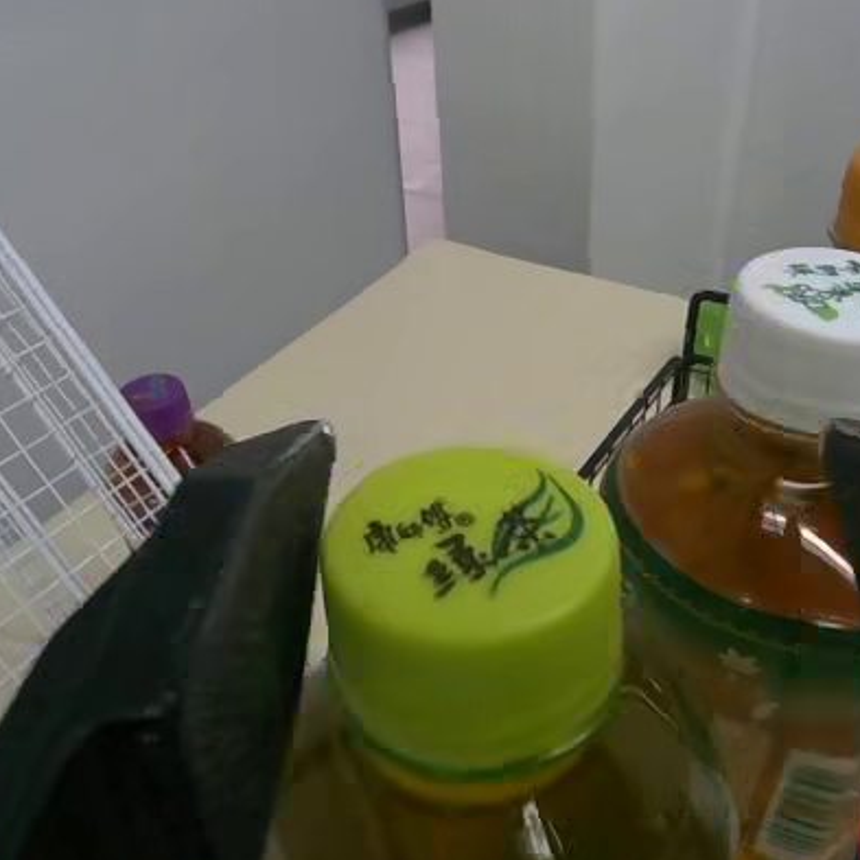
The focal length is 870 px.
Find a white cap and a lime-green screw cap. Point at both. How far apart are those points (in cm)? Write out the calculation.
White cap: pixel (837, 329), depth ≈ 11.2 cm
Lime-green screw cap: pixel (471, 561), depth ≈ 7.8 cm
Gap in the image plane ≈ 5.1 cm
Depth gap = 11.2 - 7.8 = 3.4 cm
Distance = √(gap in the image plane² + depth gap²) = √(5.1² + 3.4²) = 6.1 cm
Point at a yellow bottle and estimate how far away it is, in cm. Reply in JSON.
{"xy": [486, 745], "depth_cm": 7.5}
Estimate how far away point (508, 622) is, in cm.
7.2
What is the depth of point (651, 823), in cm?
8.7
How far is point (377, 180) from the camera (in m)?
0.86
